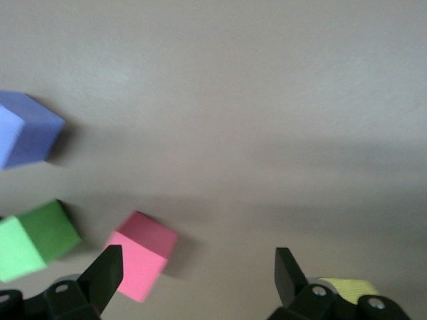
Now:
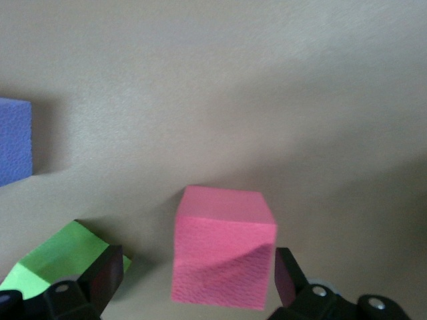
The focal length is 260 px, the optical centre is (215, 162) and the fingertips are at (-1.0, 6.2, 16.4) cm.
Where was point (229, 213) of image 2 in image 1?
[145, 240]
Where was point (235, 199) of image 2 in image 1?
[157, 232]
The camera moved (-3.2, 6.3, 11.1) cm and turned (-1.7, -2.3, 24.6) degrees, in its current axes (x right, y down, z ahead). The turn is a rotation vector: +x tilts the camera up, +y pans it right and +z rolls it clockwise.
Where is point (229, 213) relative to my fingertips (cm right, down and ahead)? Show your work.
Same point in image 1: (145, 240)
Lens distortion: small, but the point shifts too little to triangulate reliably
Depth ≈ 16.1 cm
Right of the camera = (x - centre x) · depth / focal length = (229 - 215) · 16.1 / 260 = 0.9 cm
Down from the camera = (y - centre y) · depth / focal length = (213 - 162) · 16.1 / 260 = 3.2 cm
From the fingertips = (right, down, depth) - fingertips = (0.9, 3.2, 16.1) - (-1.0, 6.2, 16.4) = (1.9, -3.0, -0.3) cm
Between the fingers? no
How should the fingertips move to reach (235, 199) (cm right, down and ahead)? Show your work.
Same point in image 1: (157, 232)
Lens distortion: small
Corrected for the turn = (157, 232) rotated by (1.7, 2.3, -24.6) degrees = (200, 239)
Shift in y = 239 - 199 = 40 px
Pixels from centre = 239 - 162 = 77 px
Depth = (focal length · move down - pixels from centre · move ahead) / shift = (260 · 6.3 - 77 · 11.1) / 40 = (1638 - 854.7) / 40 = 783.3 / 40 = 19.6 cm
Right of the camera = (x - centre x) · depth / focal length = (235 - 215) · 19.6 / 260 = 1.5 cm
Down from the camera = (y - centre y) · depth / focal length = (199 - 162) · 19.6 / 260 = 2.8 cm
From the fingertips = (right, down, depth) - fingertips = (1.5, 2.8, 19.6) - (-1.0, 6.2, 16.4) = (2.5, -3.4, 3.2) cm
Between the fingers? no
